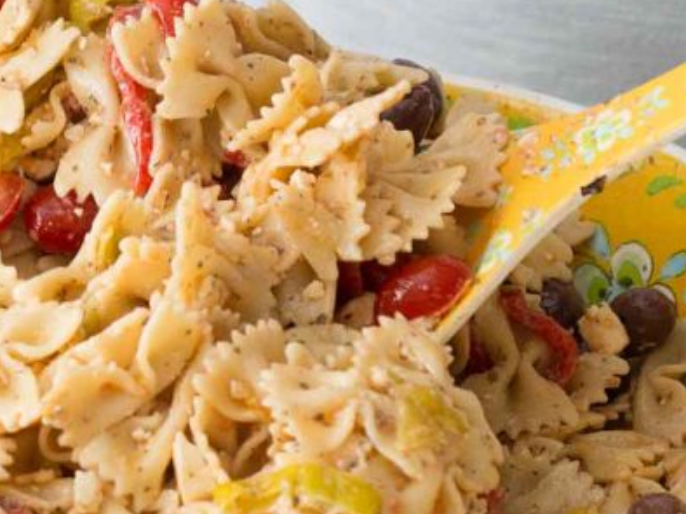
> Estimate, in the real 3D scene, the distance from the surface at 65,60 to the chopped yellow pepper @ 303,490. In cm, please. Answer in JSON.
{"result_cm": 18.1}
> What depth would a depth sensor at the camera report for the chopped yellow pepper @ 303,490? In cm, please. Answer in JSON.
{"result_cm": 85.7}
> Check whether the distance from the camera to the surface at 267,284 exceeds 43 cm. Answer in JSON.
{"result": true}
